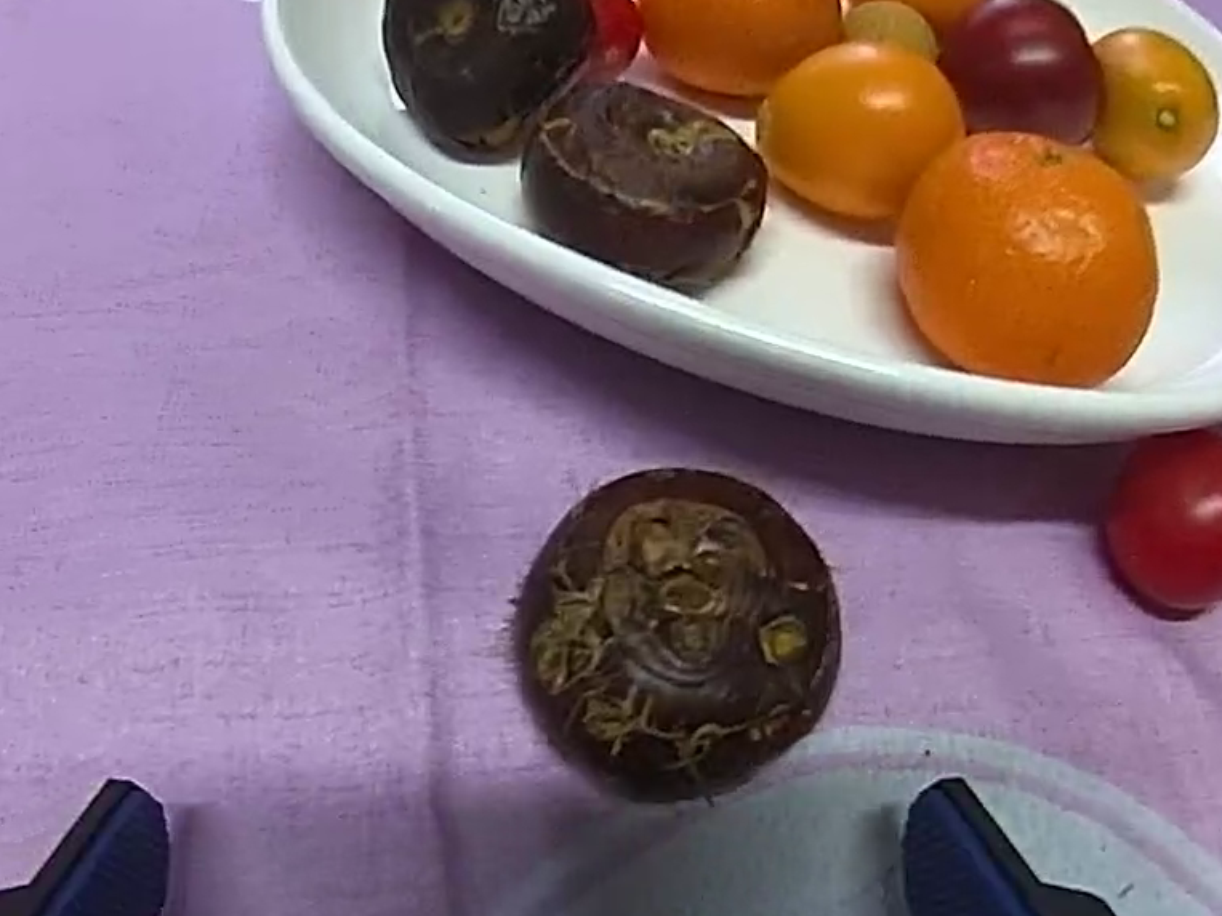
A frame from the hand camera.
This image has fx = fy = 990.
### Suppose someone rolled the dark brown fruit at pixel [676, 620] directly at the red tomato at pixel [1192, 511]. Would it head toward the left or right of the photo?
Right.

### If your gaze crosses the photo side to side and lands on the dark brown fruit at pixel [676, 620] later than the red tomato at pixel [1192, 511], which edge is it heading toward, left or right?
Left.

